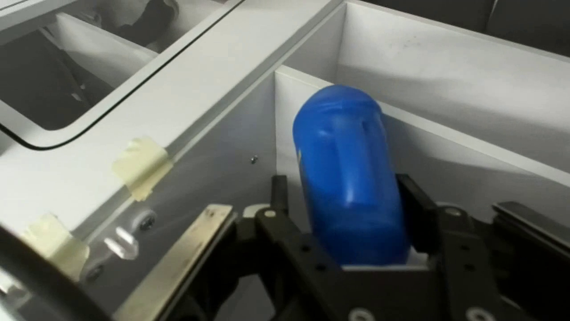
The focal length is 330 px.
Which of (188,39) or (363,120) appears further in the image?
(188,39)

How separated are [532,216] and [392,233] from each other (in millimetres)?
51

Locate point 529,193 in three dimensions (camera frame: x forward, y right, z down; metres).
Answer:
(0.176, 0.132, 0.018)

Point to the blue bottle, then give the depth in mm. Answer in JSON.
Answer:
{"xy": [347, 164], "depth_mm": 154}

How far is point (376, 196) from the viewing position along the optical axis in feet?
0.48

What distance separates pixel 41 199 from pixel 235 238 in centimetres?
9.4

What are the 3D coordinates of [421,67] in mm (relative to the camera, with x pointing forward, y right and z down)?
(283, 119, -81)

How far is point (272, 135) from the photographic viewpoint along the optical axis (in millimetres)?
269

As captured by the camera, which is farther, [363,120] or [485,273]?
[363,120]

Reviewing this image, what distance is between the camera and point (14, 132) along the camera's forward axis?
16.9cm

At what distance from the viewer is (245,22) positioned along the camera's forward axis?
247mm

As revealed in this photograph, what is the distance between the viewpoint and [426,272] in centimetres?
9.5

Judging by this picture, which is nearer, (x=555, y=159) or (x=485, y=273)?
(x=485, y=273)

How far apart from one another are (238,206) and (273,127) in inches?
2.78

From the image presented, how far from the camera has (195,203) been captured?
0.692ft

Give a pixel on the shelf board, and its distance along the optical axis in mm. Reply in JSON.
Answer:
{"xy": [445, 129], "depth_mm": 187}

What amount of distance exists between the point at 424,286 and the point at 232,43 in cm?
19.8

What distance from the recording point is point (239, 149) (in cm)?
23.2

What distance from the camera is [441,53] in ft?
0.87
